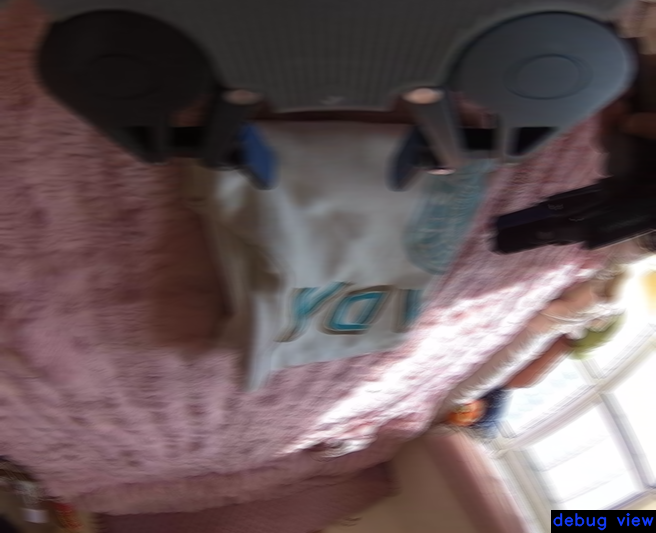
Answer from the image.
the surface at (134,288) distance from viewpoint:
202 millimeters
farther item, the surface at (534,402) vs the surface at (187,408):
the surface at (534,402)
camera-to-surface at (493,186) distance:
308 millimeters
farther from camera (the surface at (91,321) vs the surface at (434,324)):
the surface at (434,324)
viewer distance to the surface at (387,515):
1781 millimeters
